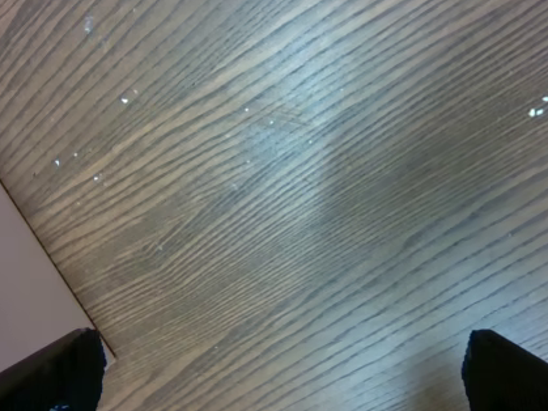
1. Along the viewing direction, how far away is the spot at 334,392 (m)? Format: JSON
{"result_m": 0.324}
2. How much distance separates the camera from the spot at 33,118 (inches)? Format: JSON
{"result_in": 12.5}
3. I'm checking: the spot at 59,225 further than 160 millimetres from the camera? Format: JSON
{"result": true}
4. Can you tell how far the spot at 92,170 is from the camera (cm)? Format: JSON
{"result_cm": 31.9}
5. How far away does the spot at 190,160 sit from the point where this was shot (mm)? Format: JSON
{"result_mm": 301}
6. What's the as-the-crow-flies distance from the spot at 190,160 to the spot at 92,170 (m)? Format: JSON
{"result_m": 0.079}
